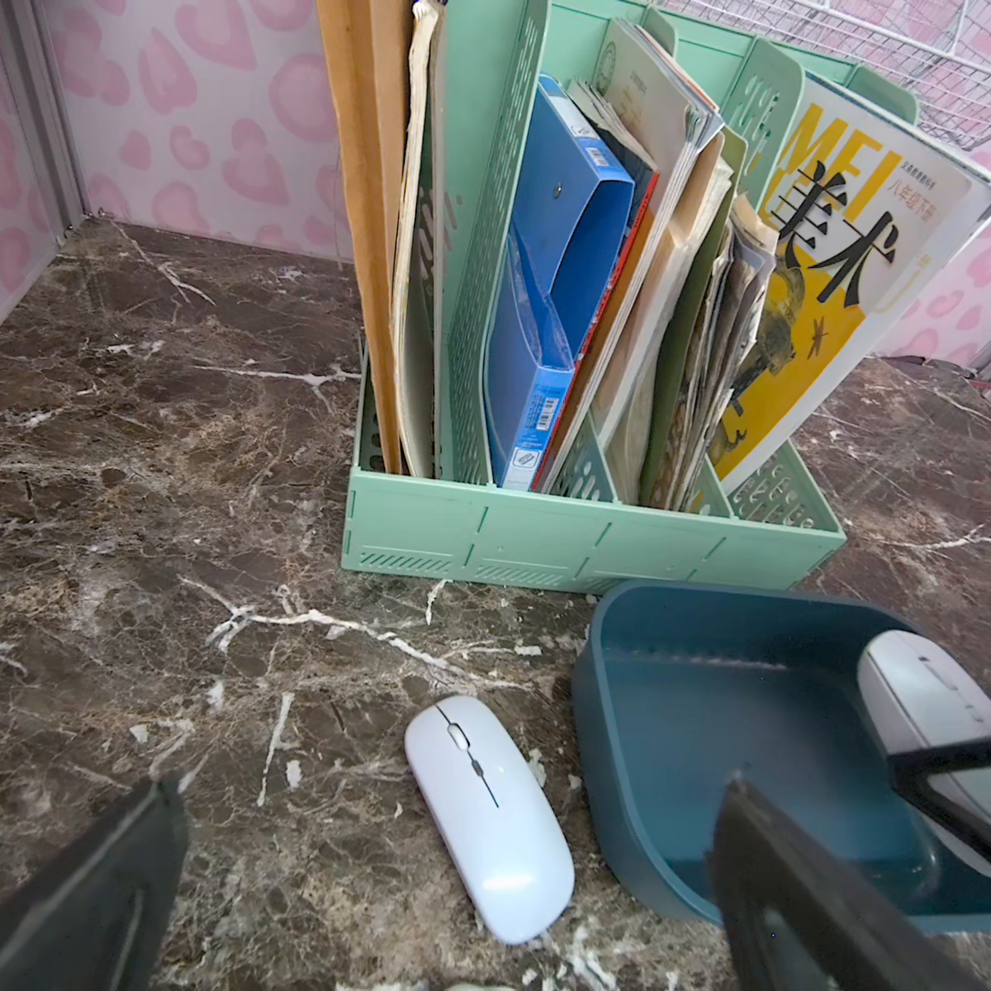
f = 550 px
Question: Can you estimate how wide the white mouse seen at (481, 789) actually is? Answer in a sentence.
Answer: A grasp on the white mouse seen at (481, 789) requires a jaw opening of about 5.5 cm.

